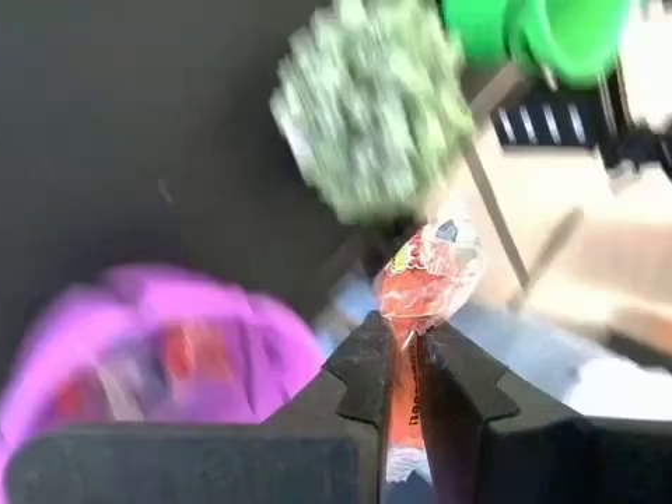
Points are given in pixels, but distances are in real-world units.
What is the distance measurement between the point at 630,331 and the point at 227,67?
3.650 metres

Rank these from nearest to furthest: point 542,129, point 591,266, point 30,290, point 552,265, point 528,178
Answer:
1. point 30,290
2. point 542,129
3. point 528,178
4. point 552,265
5. point 591,266

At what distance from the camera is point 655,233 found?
2.974 meters

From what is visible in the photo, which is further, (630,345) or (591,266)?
(630,345)

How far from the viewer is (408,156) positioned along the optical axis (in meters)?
0.291

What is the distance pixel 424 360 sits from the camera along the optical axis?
8.5 centimetres

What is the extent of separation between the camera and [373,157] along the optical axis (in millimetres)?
299

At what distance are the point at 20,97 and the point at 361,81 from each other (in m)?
0.208

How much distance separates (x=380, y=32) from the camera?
0.927ft

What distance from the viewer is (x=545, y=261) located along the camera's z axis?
7.372 feet

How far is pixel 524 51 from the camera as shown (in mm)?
408

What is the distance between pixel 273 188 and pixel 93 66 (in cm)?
15.4

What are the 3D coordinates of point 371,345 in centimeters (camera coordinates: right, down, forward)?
(0.7, 1.7, 8.3)

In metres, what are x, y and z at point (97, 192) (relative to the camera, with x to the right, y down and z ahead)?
(-0.162, -0.041, 0.319)

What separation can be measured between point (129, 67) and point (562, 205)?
7.548 feet

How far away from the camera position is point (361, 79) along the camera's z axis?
0.943 ft

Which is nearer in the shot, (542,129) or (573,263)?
(542,129)
